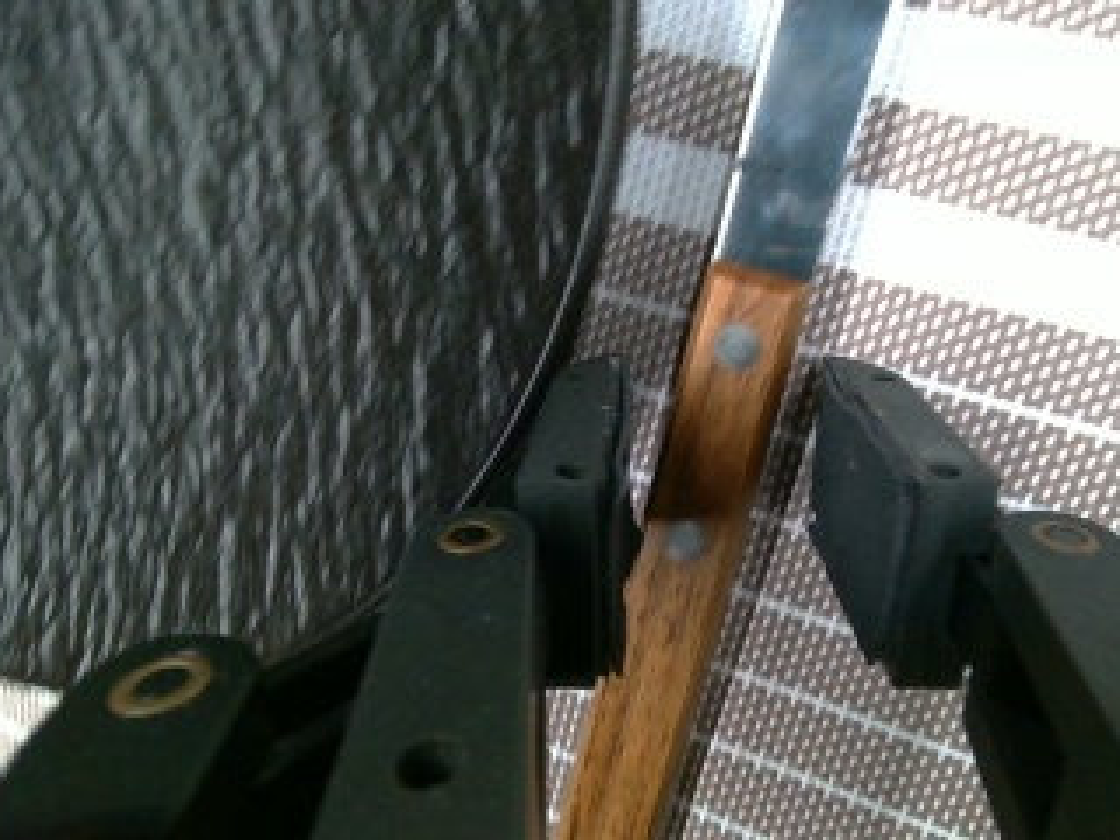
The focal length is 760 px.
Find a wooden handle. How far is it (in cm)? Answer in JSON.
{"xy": [726, 404], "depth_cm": 9.0}
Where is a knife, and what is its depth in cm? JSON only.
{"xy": [813, 71], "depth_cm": 9.4}
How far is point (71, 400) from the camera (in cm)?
12.9
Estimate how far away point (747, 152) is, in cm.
9.7
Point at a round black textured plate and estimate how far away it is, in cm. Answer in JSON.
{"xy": [271, 194], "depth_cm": 11.5}
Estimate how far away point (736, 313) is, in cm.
9.5
